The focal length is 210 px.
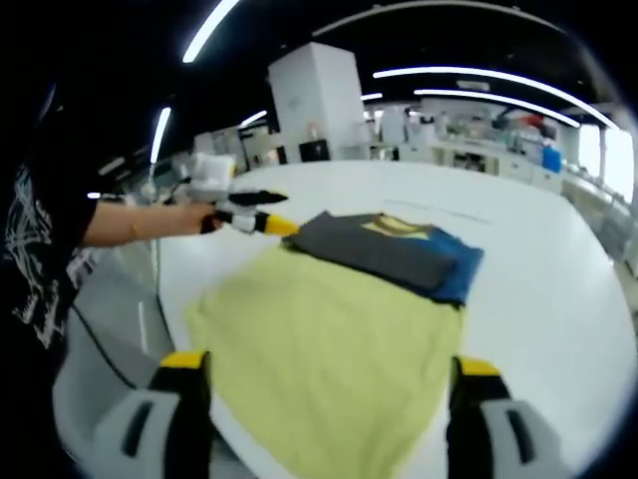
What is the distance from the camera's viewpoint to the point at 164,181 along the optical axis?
3969mm

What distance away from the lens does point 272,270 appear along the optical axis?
1.152 feet

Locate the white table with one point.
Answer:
(558,299)

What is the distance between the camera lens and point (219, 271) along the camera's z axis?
385 millimetres

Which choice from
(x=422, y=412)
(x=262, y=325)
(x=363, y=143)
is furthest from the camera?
(x=363, y=143)

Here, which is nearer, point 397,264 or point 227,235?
point 397,264

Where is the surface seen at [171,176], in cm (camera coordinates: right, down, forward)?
(-406.8, -221.2, 407.4)

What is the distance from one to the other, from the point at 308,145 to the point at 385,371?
2885 millimetres

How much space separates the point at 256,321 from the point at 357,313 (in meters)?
0.132

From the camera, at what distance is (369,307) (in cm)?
25.1

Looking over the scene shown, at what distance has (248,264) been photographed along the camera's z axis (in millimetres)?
384

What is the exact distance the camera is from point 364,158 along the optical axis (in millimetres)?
2947

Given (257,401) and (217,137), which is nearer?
(257,401)

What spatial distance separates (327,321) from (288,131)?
3.342 m

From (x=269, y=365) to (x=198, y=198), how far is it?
259 millimetres

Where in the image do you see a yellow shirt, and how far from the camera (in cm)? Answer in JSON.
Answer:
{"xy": [329, 339], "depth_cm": 22.2}

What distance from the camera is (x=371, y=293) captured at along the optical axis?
269 millimetres

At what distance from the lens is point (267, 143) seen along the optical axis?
202.39 inches

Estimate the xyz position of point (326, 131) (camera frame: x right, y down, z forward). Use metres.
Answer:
(-0.009, -1.757, 2.472)
